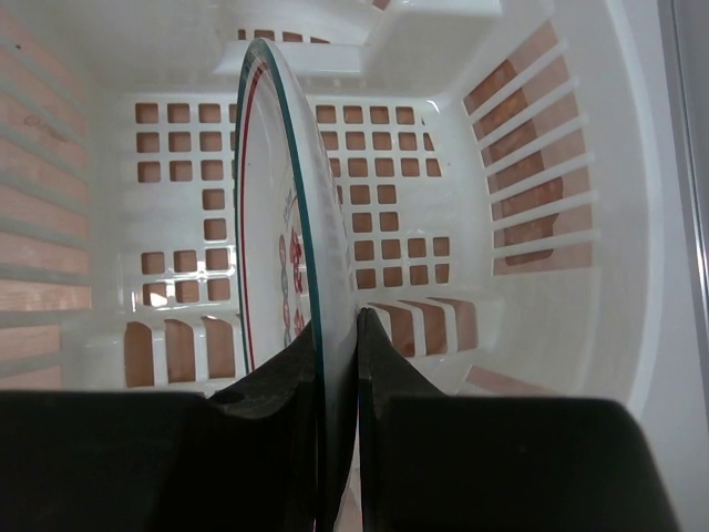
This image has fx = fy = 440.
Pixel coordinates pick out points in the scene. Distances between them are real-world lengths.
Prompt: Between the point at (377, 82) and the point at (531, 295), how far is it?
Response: Roughly 0.194 m in a straight line.

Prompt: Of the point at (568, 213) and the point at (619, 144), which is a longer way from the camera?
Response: I'd go with the point at (568, 213).

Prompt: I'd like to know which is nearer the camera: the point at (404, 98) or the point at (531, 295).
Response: The point at (531, 295) is nearer the lens.

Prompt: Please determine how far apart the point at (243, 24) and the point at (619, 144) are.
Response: Close to 0.276 m.

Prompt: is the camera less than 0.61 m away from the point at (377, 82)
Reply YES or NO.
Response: YES

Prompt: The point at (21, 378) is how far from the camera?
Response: Around 0.204 m.

